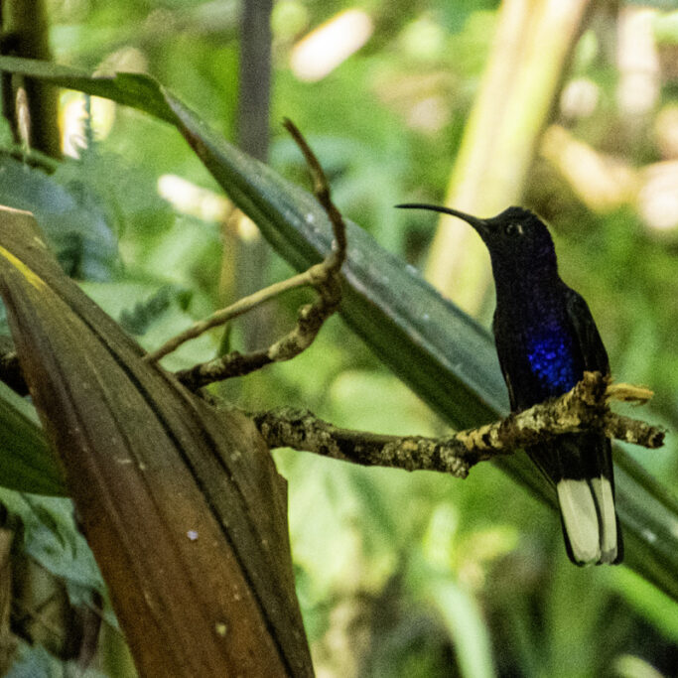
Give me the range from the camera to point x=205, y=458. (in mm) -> Approximately 298mm
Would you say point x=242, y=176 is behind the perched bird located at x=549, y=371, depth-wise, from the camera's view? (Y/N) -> N
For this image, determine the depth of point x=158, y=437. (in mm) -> Approximately 293mm
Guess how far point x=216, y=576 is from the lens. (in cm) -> Approximately 28.0cm
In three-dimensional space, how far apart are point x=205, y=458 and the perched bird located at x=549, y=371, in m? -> Approximately 0.153m
